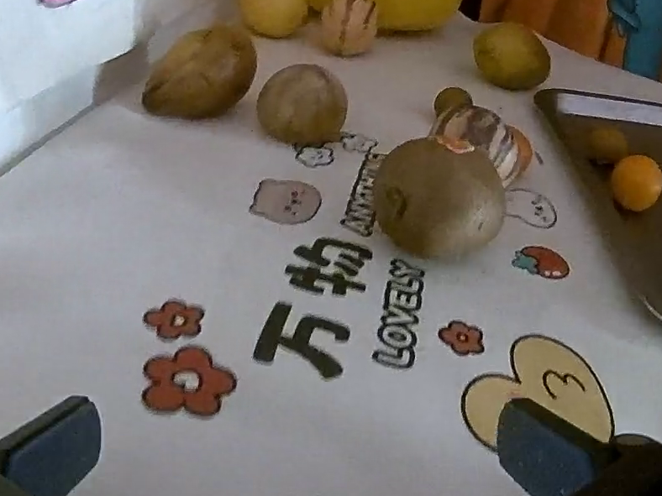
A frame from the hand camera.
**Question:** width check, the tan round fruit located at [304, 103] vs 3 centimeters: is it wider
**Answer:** yes

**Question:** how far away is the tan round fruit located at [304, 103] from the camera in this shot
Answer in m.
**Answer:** 0.335

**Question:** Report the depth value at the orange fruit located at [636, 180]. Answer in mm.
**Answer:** 330

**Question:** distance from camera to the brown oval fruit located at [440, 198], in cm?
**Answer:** 24.8

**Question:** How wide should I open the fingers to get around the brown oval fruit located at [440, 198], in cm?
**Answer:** 5.7

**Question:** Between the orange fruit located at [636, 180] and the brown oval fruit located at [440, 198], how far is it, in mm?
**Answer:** 166

